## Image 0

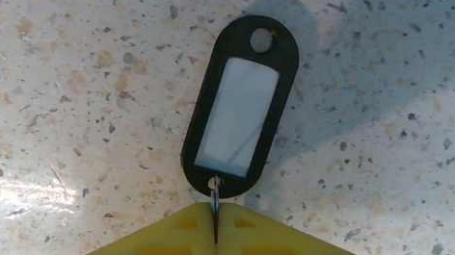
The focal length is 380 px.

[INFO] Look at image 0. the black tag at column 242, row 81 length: 43 millimetres
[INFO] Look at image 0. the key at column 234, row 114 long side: 43 millimetres
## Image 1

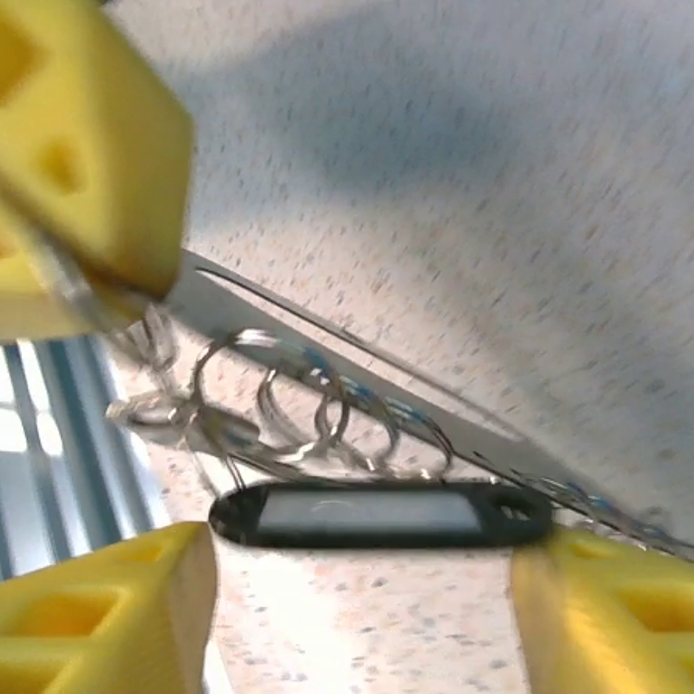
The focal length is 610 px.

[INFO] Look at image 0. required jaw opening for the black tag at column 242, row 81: 22 millimetres
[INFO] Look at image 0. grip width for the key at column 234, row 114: 22 millimetres
